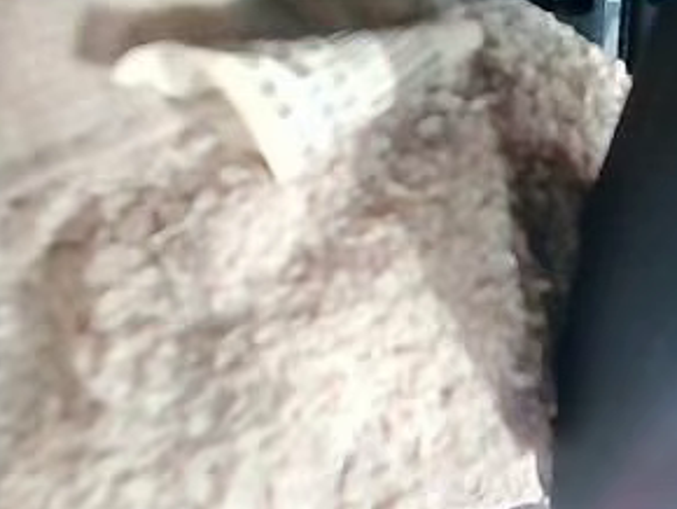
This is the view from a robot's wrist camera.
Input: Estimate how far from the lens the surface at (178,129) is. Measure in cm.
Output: 7.7 centimeters
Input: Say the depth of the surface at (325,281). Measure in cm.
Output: 7.5 centimeters
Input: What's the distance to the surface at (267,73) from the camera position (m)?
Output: 0.070 meters
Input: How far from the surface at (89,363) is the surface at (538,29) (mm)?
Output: 57 millimeters
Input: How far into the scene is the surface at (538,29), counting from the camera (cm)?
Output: 7.3 centimeters
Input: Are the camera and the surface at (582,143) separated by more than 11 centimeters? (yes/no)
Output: no
